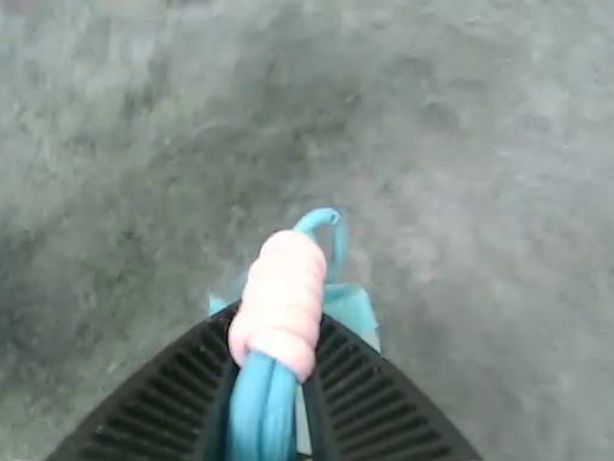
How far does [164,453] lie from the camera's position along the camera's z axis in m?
0.085

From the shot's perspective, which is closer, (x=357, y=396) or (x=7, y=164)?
(x=357, y=396)

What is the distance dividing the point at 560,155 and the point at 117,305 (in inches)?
10.39

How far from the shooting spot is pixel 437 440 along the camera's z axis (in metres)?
0.087

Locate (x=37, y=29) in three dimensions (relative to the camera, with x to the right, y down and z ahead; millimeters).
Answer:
(-139, -104, 279)

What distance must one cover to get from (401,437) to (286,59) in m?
0.248

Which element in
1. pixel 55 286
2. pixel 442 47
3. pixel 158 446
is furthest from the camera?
pixel 442 47

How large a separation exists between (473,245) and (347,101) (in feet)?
0.353

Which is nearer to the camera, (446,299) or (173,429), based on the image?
(173,429)

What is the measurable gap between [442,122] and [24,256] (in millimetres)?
232

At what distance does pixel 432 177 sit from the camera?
30.1 cm

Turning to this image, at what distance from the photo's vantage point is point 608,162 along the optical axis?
327 millimetres

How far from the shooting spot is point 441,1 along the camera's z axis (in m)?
0.326

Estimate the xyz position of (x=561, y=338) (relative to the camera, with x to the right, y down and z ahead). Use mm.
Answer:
(142, 60, 298)

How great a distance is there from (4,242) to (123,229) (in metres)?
0.054

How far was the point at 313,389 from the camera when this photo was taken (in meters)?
0.104

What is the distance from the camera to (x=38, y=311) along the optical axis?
0.256 meters

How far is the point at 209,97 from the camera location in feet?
0.941

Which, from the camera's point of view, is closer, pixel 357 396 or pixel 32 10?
pixel 357 396

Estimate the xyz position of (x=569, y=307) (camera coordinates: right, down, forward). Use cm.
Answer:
(14.9, 4.4, 30.2)

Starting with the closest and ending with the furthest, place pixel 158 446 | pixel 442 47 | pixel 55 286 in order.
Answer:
pixel 158 446 < pixel 55 286 < pixel 442 47

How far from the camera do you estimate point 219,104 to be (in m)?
0.287

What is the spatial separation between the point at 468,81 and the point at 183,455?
288 mm
